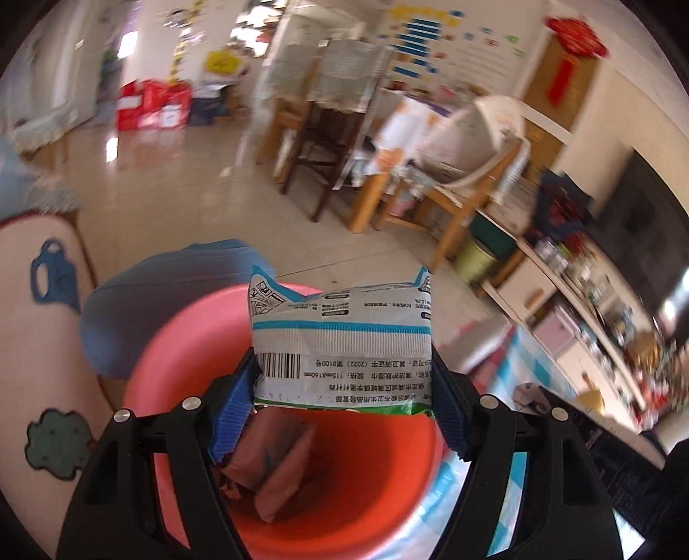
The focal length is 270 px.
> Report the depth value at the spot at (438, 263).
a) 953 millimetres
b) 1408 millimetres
b
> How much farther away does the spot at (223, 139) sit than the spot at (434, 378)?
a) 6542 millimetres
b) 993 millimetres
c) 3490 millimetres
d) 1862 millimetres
d
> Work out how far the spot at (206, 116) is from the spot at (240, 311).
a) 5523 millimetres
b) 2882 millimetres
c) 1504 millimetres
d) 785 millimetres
b
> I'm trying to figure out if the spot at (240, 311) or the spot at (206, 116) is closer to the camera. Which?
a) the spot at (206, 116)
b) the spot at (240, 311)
b
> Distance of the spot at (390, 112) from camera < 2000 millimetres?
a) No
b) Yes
b
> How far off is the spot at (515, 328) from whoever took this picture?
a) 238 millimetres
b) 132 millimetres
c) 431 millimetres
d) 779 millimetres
c
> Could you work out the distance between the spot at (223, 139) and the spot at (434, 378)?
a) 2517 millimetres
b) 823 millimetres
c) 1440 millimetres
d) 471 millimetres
a
